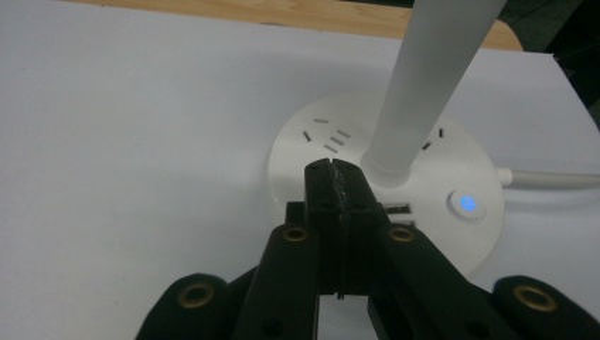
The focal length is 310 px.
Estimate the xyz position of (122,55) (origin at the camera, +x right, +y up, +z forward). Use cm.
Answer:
(-13.9, 8.9, 23.9)

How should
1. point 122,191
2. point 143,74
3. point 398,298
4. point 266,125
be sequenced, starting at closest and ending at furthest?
1. point 398,298
2. point 122,191
3. point 266,125
4. point 143,74

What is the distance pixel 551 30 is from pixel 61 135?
194.1 centimetres

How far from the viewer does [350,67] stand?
0.247 m

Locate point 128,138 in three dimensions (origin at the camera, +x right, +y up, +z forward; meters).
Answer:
(-0.109, 0.020, 0.194)

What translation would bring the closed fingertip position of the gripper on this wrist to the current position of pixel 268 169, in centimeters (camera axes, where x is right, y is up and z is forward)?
(-2.4, 0.7, 4.0)

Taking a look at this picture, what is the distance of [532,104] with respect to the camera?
0.775ft

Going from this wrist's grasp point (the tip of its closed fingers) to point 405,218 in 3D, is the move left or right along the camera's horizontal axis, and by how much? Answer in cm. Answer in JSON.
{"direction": "right", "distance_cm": 3.9}

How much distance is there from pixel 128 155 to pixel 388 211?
0.508 ft

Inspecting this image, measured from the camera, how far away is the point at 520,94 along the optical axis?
0.242 metres

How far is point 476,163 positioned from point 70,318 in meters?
0.207

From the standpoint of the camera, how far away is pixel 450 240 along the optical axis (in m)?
0.135

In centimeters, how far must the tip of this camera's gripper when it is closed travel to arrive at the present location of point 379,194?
4.4

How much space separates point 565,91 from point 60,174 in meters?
0.367

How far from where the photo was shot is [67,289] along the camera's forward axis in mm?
142

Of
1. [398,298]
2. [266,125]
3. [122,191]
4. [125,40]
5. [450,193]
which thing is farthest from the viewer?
[125,40]

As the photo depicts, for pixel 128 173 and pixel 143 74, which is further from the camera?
pixel 143 74

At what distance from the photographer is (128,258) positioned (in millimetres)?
151

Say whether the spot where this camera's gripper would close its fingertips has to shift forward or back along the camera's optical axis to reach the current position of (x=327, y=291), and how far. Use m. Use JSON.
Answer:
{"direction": "back", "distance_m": 0.033}

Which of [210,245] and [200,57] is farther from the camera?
[200,57]

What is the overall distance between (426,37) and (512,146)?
0.162 meters

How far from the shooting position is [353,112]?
174mm

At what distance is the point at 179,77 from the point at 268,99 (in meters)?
0.071

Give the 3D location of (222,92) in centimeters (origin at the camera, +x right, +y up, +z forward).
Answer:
(-5.5, 5.5, 22.2)

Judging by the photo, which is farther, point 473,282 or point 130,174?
point 130,174

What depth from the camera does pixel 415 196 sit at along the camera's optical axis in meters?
0.145

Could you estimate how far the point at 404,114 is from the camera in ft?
0.384
